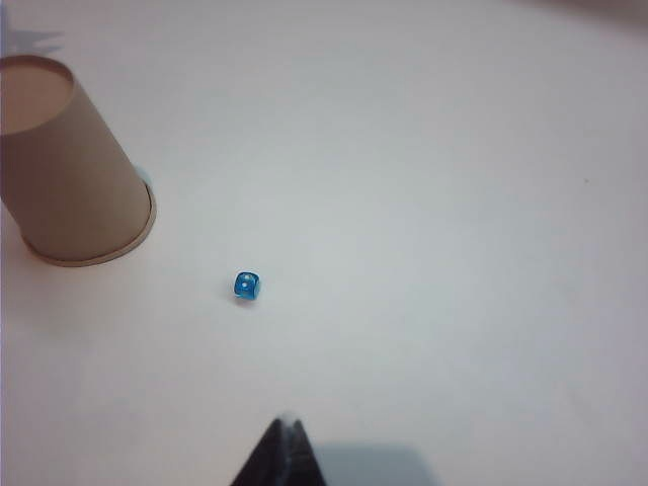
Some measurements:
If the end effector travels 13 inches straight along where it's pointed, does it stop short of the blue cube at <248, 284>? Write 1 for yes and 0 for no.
0
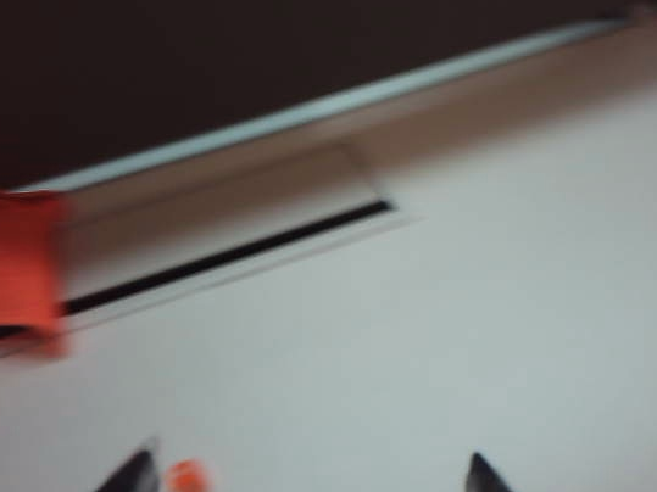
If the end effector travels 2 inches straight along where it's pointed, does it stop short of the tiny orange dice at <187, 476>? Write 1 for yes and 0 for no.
1
